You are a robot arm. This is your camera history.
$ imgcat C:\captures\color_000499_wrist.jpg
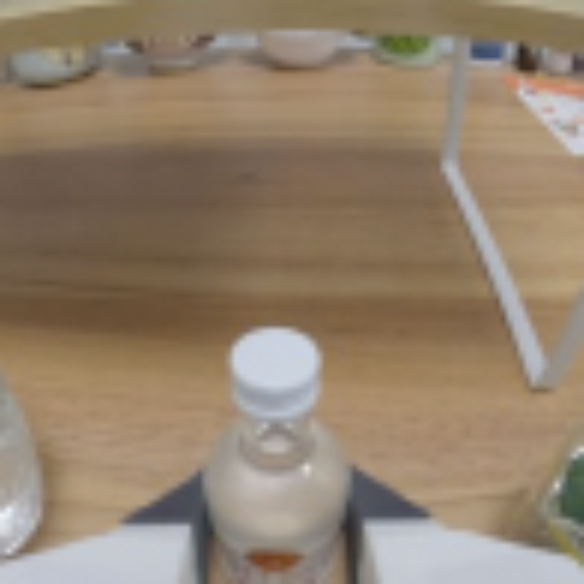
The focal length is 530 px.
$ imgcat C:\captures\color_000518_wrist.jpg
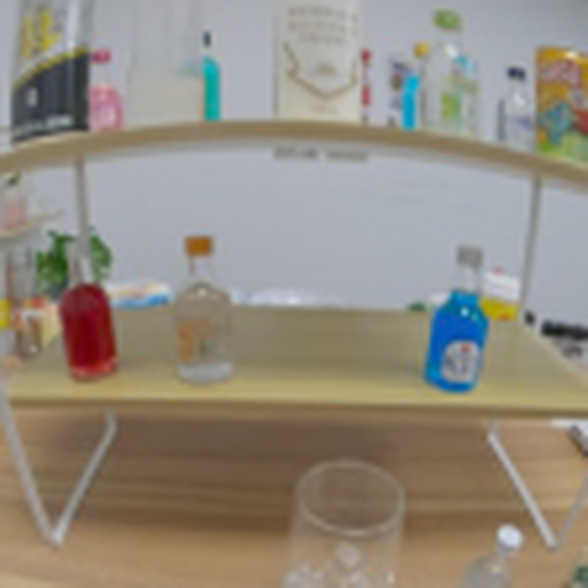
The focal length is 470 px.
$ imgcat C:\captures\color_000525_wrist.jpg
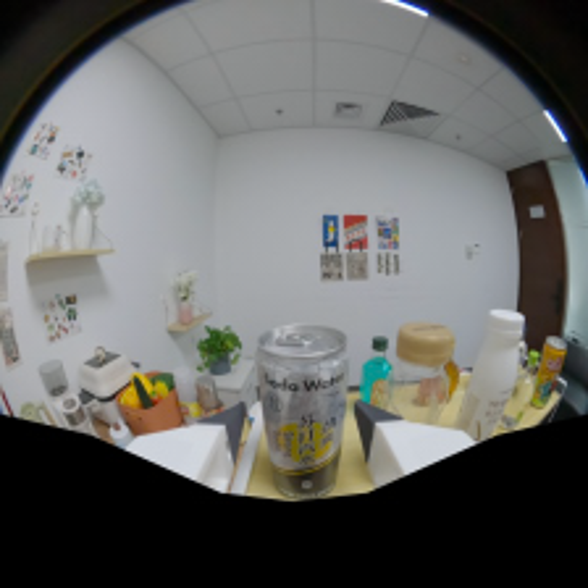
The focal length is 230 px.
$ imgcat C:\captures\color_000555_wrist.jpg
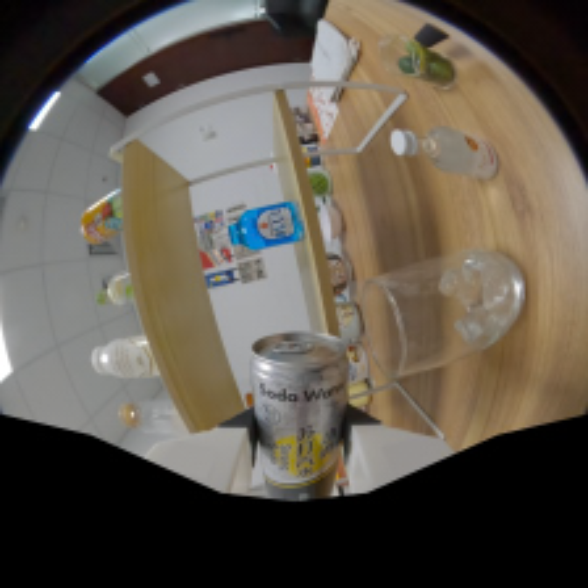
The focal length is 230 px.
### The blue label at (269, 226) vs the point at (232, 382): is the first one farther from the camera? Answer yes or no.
no

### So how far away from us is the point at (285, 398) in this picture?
It's 9.4 centimetres away.

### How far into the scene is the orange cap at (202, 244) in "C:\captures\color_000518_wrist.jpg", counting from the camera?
Depth: 28.7 centimetres.

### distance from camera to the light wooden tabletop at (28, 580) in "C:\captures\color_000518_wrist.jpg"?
Around 28.0 centimetres.

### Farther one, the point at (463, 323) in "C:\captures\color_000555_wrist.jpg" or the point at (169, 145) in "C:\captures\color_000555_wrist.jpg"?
It would be the point at (169, 145) in "C:\captures\color_000555_wrist.jpg".

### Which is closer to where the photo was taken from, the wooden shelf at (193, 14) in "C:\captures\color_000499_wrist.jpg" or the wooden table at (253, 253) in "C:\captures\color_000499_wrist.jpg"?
That would be the wooden shelf.

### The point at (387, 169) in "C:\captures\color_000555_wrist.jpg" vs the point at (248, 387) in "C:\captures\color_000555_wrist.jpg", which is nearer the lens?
Pretty sure it's the point at (387, 169) in "C:\captures\color_000555_wrist.jpg".

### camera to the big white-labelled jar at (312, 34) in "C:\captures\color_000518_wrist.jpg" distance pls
It's roughly 23.7 centimetres from the lens.

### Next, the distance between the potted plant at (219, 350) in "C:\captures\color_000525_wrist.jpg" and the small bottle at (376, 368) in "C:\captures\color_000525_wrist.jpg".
Roughly 119.6 centimetres in a straight line.

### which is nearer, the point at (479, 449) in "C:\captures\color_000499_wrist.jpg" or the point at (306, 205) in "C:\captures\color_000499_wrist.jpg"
It looks like the point at (479, 449) in "C:\captures\color_000499_wrist.jpg" is nearer.

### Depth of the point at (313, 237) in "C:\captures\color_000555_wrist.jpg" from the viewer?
18.0 centimetres.

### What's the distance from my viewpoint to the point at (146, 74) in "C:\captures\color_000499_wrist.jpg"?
Roughly 51.9 centimetres from the viewpoint.

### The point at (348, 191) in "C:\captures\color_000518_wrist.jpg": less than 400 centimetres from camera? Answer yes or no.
yes

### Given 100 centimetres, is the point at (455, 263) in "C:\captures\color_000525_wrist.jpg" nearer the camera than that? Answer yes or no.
no

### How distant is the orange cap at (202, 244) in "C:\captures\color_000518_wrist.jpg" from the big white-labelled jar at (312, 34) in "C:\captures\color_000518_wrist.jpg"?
Around 15.0 centimetres.

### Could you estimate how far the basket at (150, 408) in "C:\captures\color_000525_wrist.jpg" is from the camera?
The basket at (150, 408) in "C:\captures\color_000525_wrist.jpg" sits about 48.0 centimetres away.

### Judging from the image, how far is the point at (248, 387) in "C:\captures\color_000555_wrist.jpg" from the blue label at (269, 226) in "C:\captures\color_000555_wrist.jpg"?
Roughly 206.9 centimetres.

